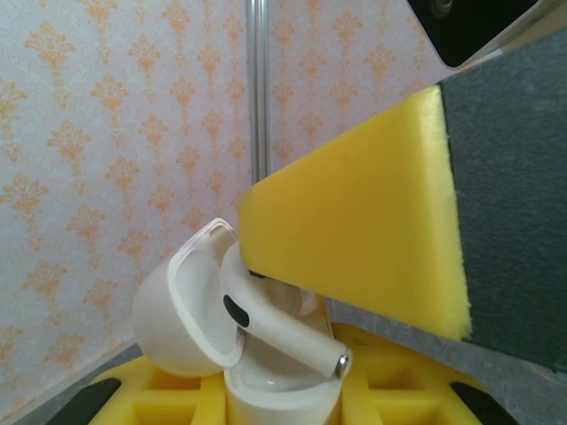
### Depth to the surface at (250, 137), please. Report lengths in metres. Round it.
0.81 metres

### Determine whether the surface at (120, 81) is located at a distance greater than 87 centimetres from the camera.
no

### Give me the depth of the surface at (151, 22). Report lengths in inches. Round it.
22 inches

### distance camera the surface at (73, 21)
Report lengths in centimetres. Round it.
46 centimetres

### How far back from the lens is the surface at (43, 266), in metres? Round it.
0.49 metres

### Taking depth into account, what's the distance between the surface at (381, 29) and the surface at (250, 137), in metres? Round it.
0.35 metres

